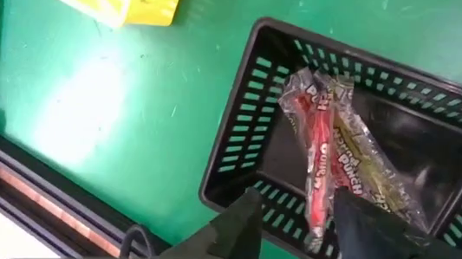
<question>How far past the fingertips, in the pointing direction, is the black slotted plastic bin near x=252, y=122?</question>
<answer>7.2 cm</answer>
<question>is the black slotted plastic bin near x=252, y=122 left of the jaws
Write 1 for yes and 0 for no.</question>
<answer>1</answer>
